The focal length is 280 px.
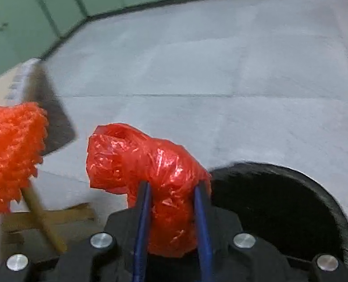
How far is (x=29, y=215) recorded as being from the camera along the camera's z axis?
491mm

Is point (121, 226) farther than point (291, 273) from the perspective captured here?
Yes

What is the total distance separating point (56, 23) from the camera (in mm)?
2076

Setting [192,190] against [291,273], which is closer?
[291,273]

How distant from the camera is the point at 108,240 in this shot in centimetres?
7.7

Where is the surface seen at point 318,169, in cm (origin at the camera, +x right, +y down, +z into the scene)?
(41.8, 8.8, 71.6)

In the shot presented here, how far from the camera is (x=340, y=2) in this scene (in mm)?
1342

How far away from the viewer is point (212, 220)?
0.090 meters

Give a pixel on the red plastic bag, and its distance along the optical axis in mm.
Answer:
(153, 183), 118 mm

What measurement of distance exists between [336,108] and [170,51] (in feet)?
3.052

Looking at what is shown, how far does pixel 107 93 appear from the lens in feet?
4.424

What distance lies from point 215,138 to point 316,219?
1.863ft

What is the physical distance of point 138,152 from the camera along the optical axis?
133 millimetres

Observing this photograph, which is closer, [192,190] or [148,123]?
[192,190]

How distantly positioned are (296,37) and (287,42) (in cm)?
6.9

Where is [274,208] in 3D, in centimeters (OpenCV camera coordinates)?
(17.4, 12.0, 44.6)

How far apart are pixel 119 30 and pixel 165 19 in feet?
1.220

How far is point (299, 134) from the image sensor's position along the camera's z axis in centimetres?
82.2
